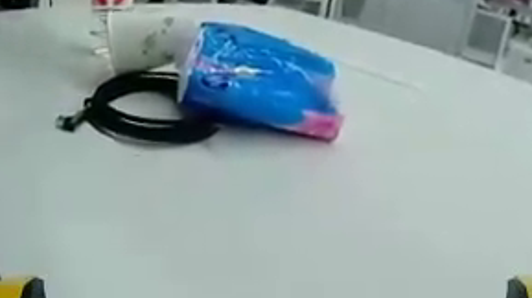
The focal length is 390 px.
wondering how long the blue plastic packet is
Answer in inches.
around 5.0 inches
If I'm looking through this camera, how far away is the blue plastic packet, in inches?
around 12.3 inches
